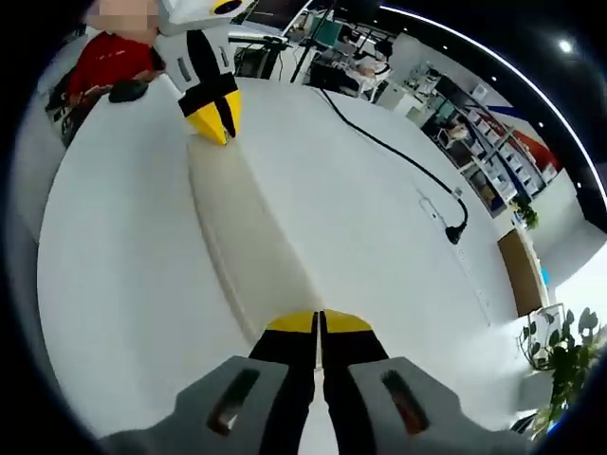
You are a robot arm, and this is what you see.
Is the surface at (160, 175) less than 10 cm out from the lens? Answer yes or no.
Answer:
No.
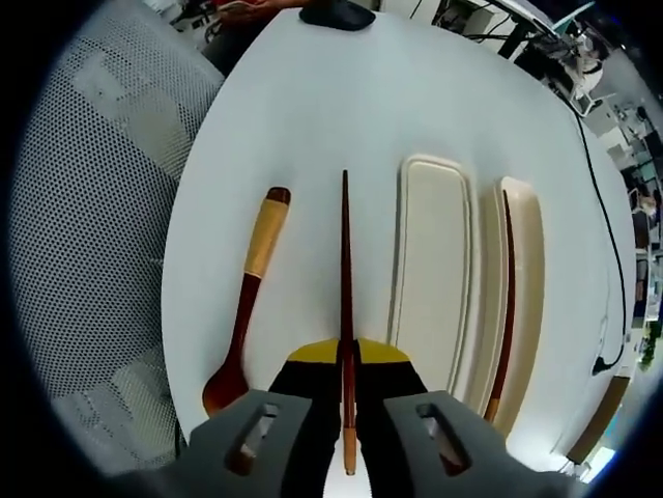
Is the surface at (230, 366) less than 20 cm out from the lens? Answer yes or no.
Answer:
Yes.
